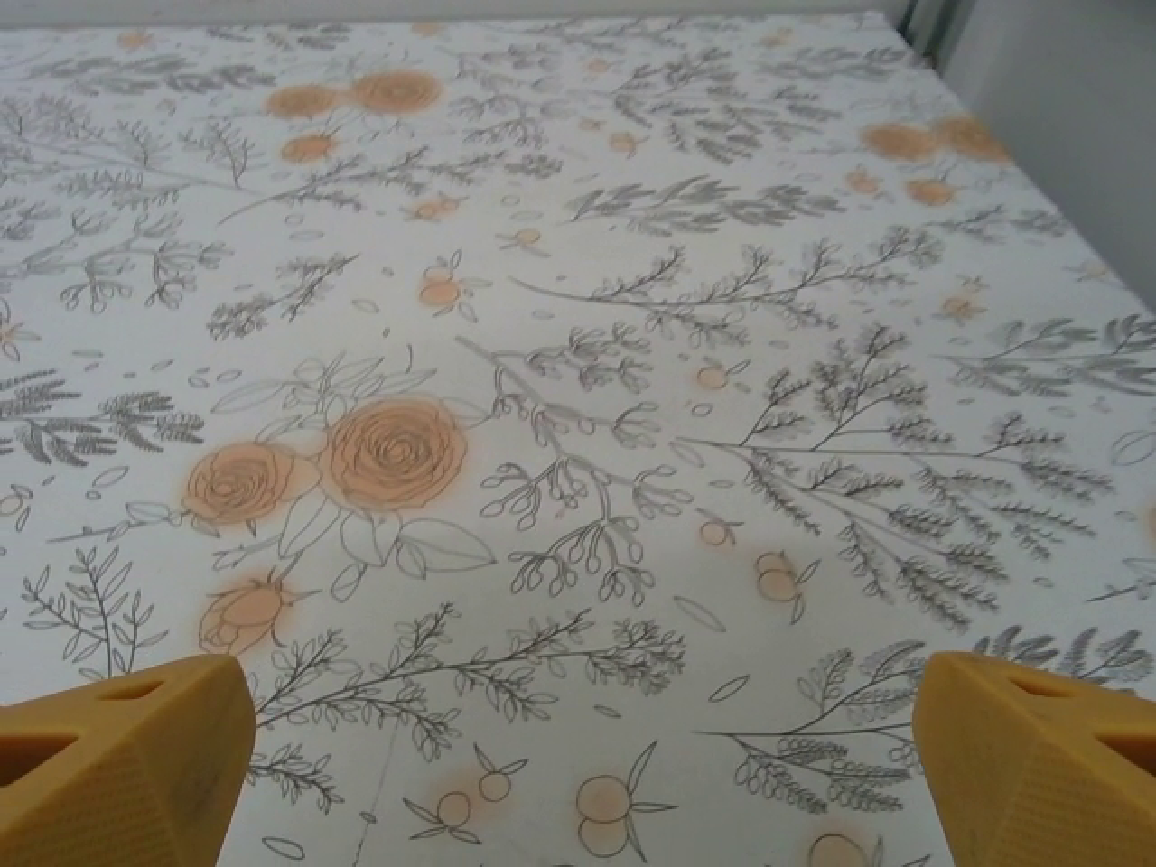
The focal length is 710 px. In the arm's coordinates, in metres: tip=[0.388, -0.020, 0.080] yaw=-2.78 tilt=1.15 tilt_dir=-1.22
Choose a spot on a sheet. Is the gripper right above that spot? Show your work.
Sheet: pixel (580, 396)
Where the gripper would land: (575, 806)
Gap right in the picture ≈ 0.001 m
Gap up in the picture ≈ 0.111 m
Picture right, in the arm's axes = (cos(yaw), sin(yaw)) = (cos(-2.78), sin(-2.78)) = (-0.935, -0.354)
Picture up, in the arm's axes = (-sin(yaw), cos(yaw)) = (0.354, -0.935)
Move = gap right * picture right + gap up * picture up = 0.001 * (-0.935, -0.354) + 0.111 * (0.354, -0.935) = (0.038, -0.104) m
Target = tip + move = (0.388, -0.020) + (0.038, -0.104) = (0.426, -0.124) m
Length of the move = sqrt(0.038^2 + (-0.104)^2) = 0.111 m
Lined up (within 0.02 m)? 0.111 >= 0.02, so no
